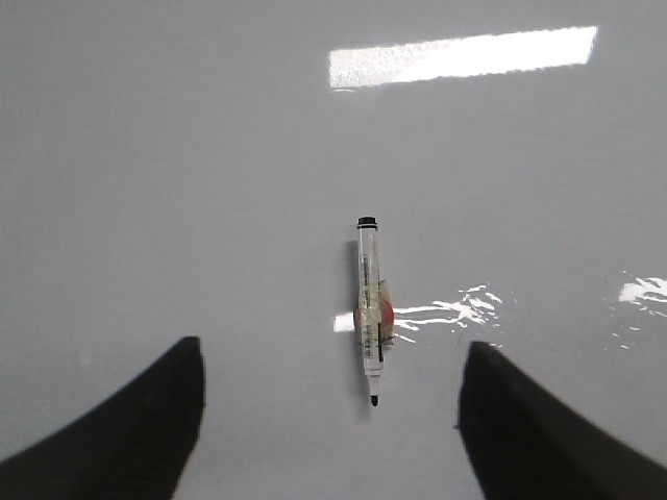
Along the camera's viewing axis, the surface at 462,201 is 17 inches out.
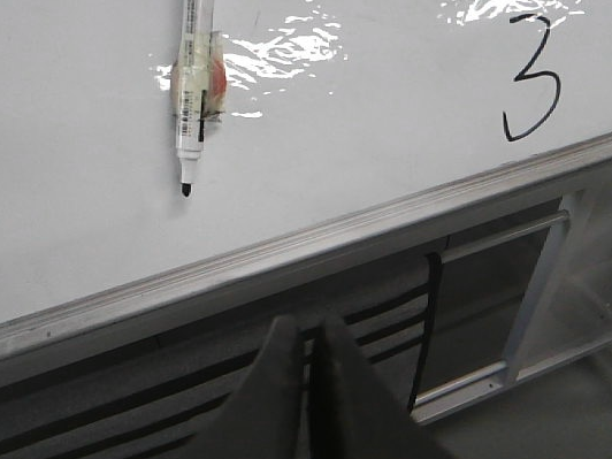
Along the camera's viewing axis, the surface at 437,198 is 15 inches out.
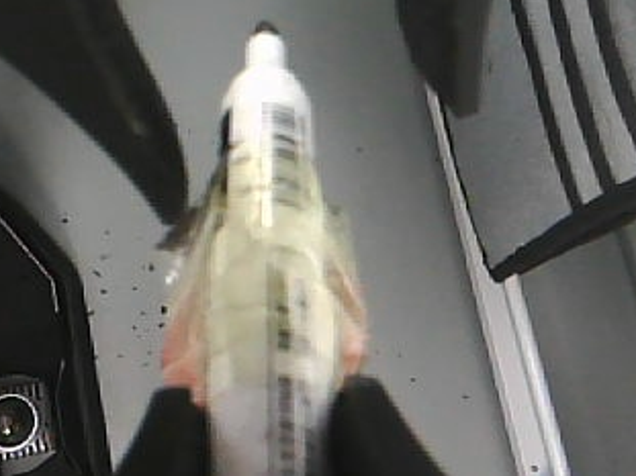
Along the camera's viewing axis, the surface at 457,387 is 42 inches out.
